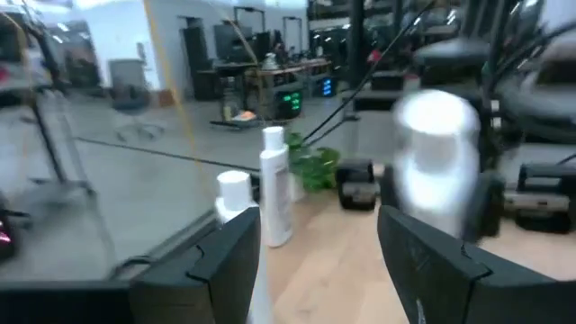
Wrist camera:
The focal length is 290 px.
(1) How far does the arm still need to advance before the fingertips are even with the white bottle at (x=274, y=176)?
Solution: 28.7 cm
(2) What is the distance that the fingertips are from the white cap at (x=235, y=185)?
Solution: 15.8 cm
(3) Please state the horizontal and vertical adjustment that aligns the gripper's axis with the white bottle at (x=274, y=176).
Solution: left 3.3 cm, down 10.1 cm
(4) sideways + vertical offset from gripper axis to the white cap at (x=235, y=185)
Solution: left 5.9 cm, down 4.9 cm
